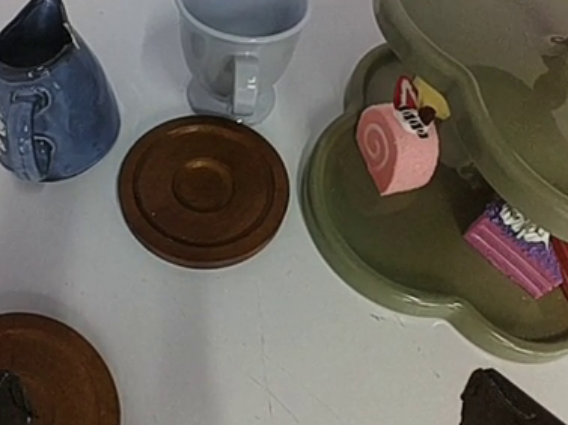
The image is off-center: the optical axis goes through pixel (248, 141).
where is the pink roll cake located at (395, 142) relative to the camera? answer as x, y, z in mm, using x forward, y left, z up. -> 314, -91, -1
